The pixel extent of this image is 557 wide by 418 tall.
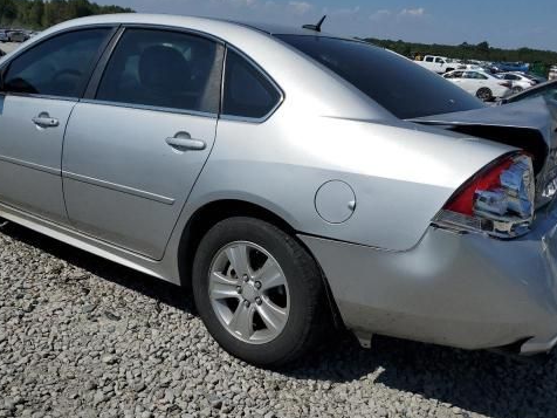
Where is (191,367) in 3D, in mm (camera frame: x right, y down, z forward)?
(-412, 745, 2771)

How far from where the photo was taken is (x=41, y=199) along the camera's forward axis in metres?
3.51

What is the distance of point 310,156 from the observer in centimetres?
244

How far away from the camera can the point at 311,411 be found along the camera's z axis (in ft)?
8.29

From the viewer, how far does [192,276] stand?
2.97m

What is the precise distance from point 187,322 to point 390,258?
1.35 m

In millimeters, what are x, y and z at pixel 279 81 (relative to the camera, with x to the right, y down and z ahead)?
(1, -572, 2681)

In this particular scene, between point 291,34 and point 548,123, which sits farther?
point 291,34

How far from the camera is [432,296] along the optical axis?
7.48 ft

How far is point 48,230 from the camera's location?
359cm

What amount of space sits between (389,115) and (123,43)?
64.2 inches

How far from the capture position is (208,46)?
2984mm

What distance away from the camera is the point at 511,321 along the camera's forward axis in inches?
89.4

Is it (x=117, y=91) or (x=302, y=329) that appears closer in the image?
(x=302, y=329)

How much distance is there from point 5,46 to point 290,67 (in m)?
39.6

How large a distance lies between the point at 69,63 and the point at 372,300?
235 cm

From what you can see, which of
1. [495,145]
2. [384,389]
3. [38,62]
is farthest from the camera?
[38,62]

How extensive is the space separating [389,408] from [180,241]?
1231 millimetres

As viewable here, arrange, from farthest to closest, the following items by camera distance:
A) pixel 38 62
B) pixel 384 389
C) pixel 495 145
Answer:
pixel 38 62
pixel 384 389
pixel 495 145

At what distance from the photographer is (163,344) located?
295 cm

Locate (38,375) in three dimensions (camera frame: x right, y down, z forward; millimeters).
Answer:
(-1073, 741, 2585)

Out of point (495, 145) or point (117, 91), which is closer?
point (495, 145)

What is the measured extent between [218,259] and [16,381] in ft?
3.40
